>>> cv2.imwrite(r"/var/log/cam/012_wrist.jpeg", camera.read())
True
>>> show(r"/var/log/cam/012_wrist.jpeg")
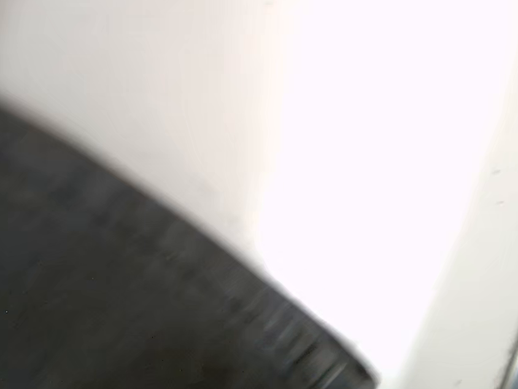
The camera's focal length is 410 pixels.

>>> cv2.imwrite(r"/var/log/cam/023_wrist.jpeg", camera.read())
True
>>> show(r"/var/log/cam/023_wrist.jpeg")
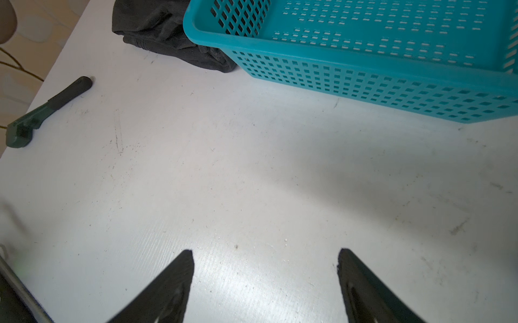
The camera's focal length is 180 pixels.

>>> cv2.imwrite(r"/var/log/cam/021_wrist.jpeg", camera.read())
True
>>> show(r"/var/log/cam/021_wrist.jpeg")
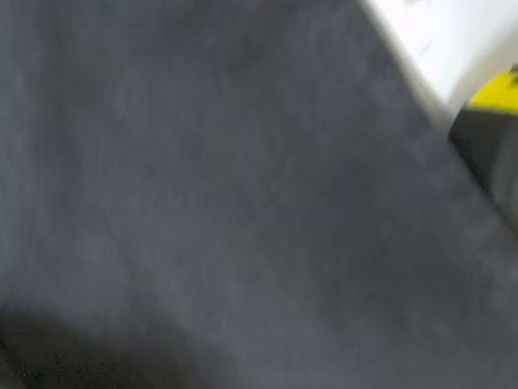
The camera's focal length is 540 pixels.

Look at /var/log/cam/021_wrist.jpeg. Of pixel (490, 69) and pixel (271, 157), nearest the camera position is pixel (271, 157).
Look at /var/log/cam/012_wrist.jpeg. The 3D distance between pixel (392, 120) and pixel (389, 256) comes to 48 millimeters.
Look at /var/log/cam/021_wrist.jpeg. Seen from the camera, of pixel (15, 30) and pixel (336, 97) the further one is pixel (336, 97).
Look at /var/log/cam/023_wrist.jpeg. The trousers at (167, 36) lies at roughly 310 millimeters from the camera.
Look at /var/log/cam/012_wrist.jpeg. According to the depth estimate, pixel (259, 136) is 140 millimeters from the camera.
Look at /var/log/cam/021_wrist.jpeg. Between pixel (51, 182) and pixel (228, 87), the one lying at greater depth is pixel (228, 87).
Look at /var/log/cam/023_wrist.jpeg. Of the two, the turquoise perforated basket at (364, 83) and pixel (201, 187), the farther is pixel (201, 187).
